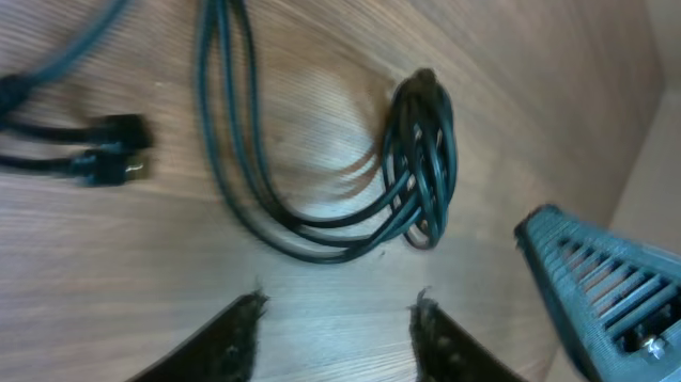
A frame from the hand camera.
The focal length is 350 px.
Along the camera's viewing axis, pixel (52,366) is 16.0 cm out.
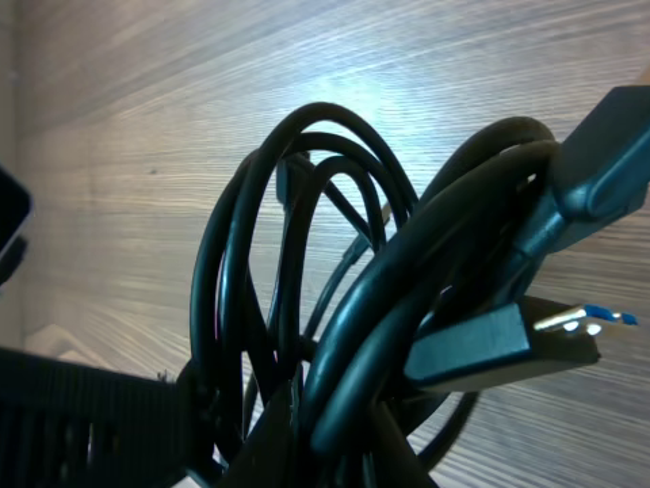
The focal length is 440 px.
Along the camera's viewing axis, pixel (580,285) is 21.3 cm out.
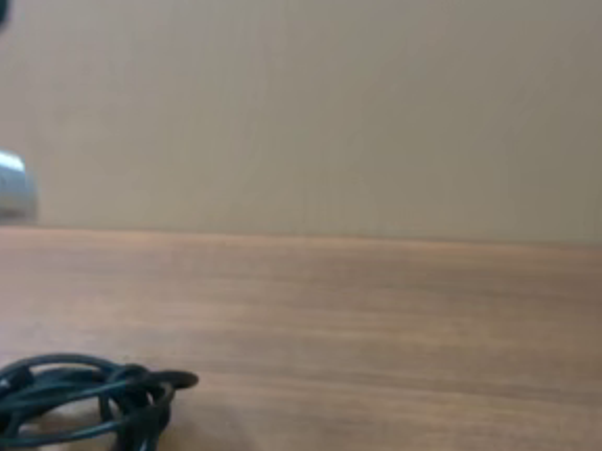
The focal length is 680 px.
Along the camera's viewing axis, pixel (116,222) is 73.0 cm out.
